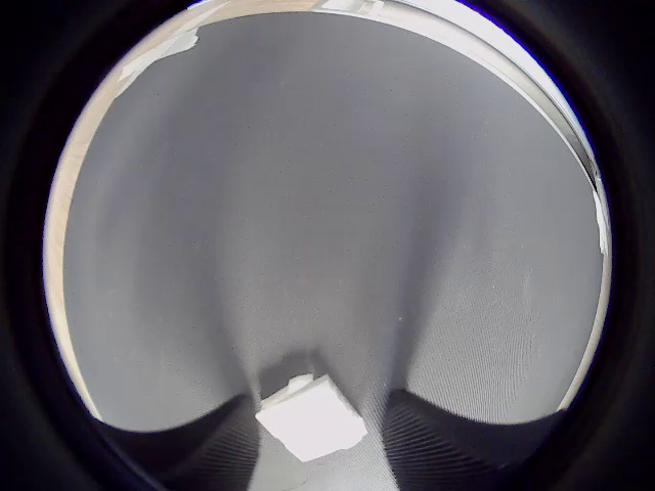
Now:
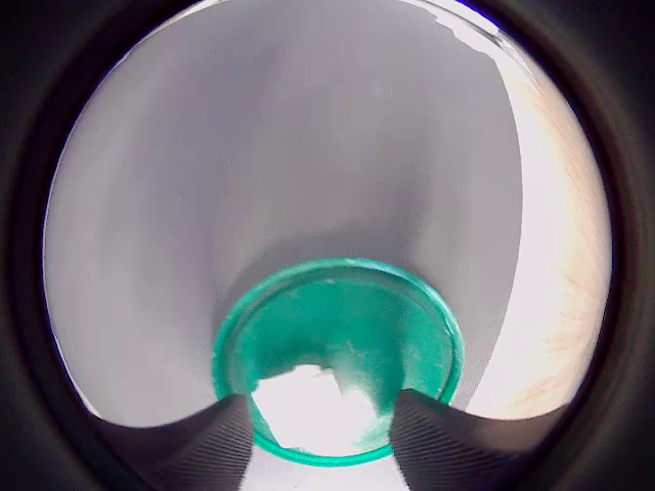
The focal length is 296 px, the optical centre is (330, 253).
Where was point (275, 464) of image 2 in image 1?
out of view
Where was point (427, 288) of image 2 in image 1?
moved
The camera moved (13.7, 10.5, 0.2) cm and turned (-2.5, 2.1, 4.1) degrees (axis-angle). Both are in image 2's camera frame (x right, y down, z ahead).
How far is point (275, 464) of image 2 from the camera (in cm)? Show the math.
Same point in image 1: out of view, so can't triangulate
Depth by eye: about 8.7 cm
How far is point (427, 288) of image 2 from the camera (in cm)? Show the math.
Same point in image 1: it moved, so can't triangulate
Depth by eye: about 8.3 cm
